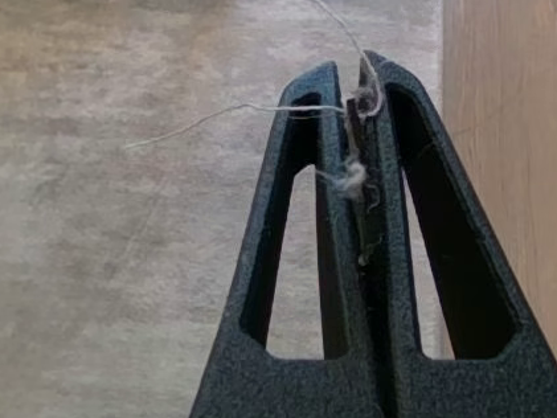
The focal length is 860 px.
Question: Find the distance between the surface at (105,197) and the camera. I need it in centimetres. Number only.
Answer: 136.9

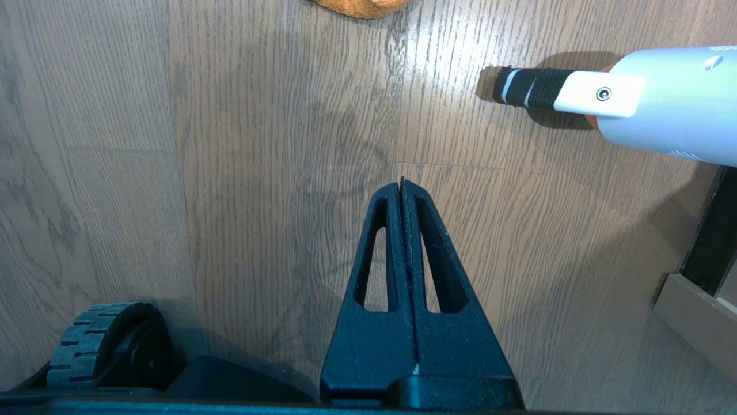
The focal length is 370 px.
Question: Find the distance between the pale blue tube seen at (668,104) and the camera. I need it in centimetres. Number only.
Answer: 24.6

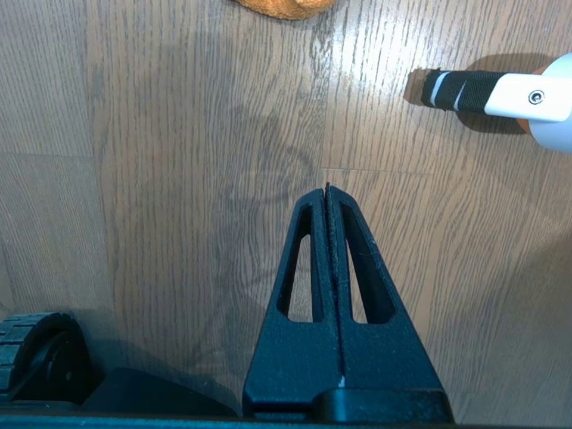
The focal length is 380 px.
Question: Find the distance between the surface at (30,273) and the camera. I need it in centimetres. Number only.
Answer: 48.2

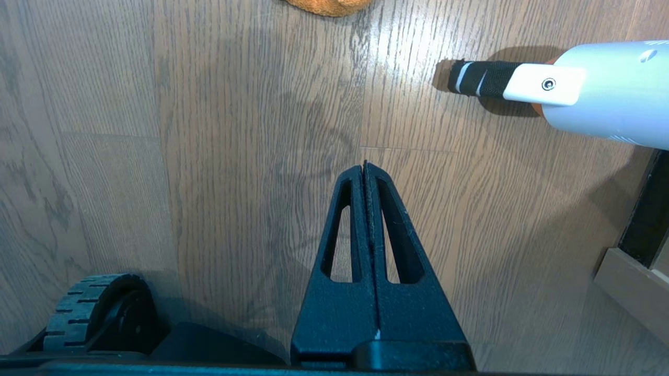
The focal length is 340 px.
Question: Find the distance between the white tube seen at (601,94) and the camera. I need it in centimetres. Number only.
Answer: 24.9

